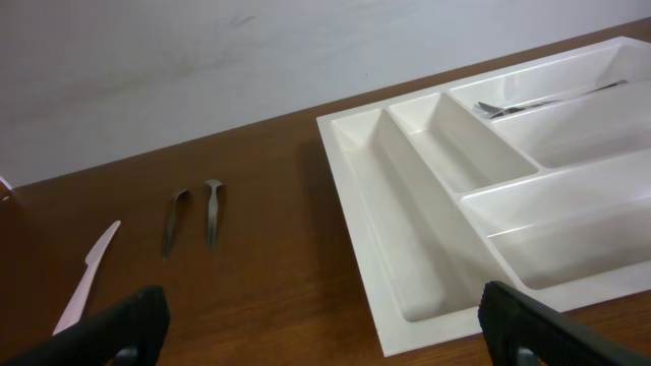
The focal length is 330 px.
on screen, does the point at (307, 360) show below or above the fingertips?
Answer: Below
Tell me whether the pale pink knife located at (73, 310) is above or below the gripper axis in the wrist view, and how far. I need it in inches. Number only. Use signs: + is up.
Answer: -7.6
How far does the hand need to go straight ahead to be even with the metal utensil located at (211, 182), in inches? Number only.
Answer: 14.1
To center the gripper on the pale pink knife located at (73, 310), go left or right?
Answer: left
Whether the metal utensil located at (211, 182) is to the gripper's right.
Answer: Nope
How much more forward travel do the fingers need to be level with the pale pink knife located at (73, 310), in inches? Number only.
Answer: 6.8
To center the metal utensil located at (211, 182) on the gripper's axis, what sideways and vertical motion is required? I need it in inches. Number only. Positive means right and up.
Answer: -6.6, -5.3
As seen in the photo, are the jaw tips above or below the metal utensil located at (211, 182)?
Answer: Below
